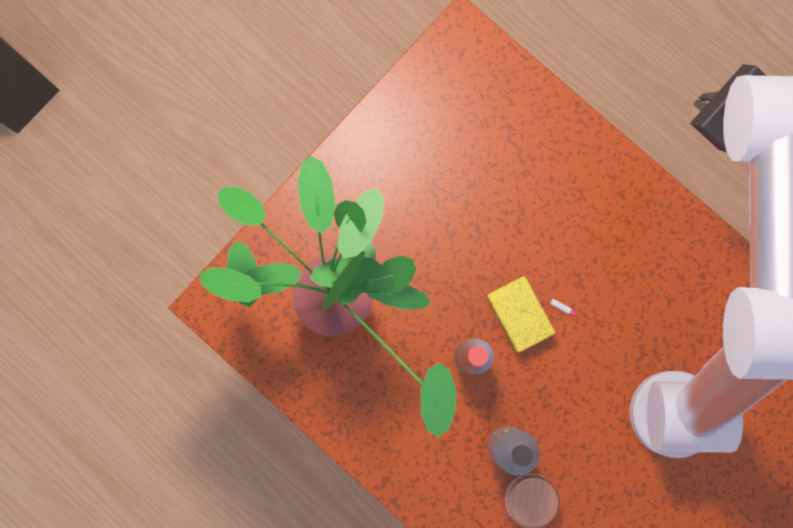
Quick one: depth of point <391, 268>, in meters?
=> 1.3 metres
Quick one: depth of point <288, 400>, in meters?
=> 1.6 metres
Quick one: depth of the can at <532, 501>, in meters?
=> 1.5 metres
